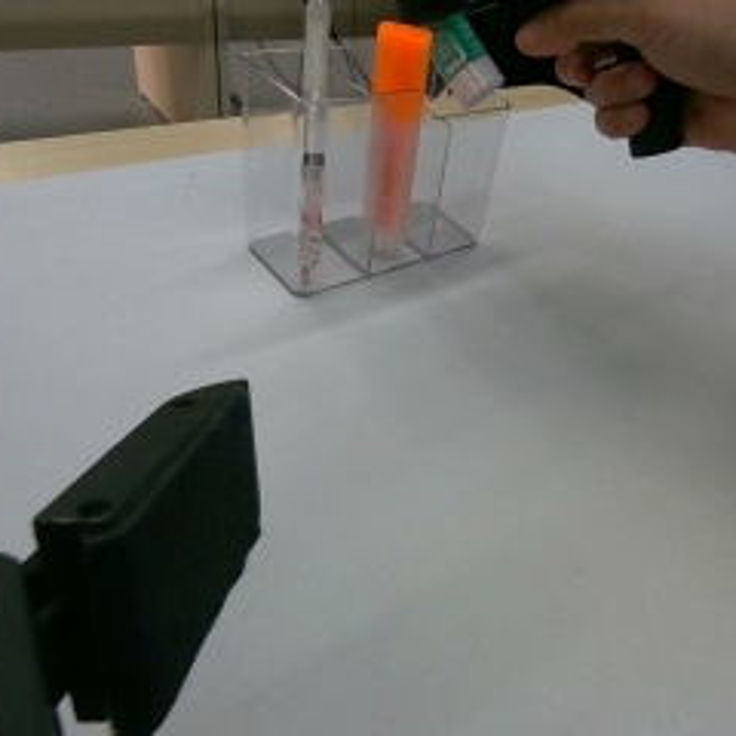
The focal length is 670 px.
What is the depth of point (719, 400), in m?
0.34
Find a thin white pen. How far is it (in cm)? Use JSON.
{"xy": [323, 59], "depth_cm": 31.6}
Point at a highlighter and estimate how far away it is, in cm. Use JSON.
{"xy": [406, 41], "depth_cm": 29.4}
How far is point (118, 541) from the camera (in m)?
0.06
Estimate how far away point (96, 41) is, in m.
1.45
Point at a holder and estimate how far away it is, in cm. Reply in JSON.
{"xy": [387, 234], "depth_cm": 34.8}
